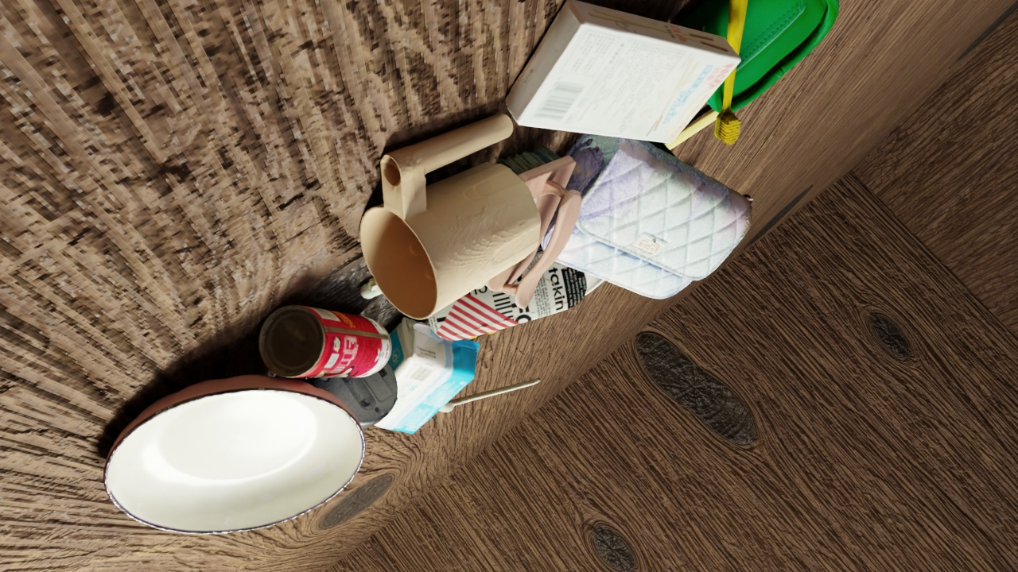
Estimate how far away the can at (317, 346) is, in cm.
58.8
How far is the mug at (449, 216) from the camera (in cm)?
51.0
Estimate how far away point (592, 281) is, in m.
0.731
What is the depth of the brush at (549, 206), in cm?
61.7
